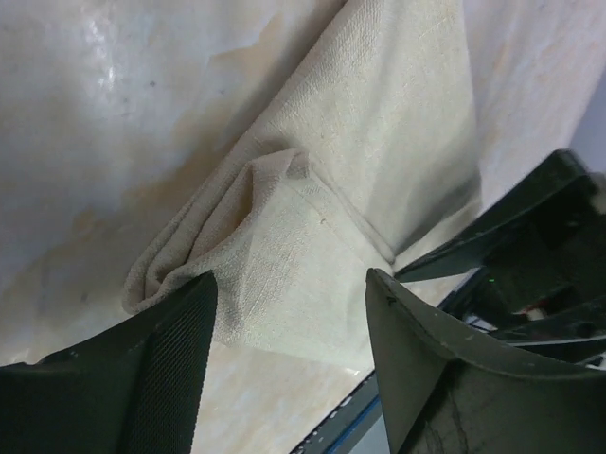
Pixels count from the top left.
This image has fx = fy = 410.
### From where the camera is, is the surface at (579, 111) the more distant one compared to the surface at (378, 325)? (yes/no)
Yes

### From where the camera is, is the surface at (573, 198) the more distant one compared to the surface at (395, 32)? (yes/no)
Yes

### From where the camera is, is the surface at (322, 101) the more distant one compared to the surface at (402, 314)? (yes/no)
Yes

### From this vantage point, how far off is the surface at (64, 309)?
Roughly 11.4 cm from the viewpoint.

